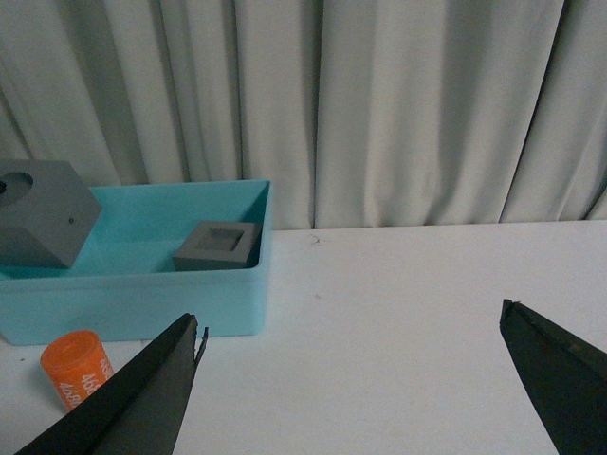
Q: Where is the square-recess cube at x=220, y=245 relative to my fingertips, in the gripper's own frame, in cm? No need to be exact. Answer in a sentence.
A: You'd move 11 cm to the left, 18 cm down and 32 cm forward.
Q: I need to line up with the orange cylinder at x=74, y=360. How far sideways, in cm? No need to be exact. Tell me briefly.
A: Looks like 21 cm to the left.
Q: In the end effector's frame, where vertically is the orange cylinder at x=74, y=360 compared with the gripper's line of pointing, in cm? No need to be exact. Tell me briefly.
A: Jog 19 cm down.
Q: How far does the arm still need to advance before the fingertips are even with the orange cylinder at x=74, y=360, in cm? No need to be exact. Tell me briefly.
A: Approximately 15 cm.
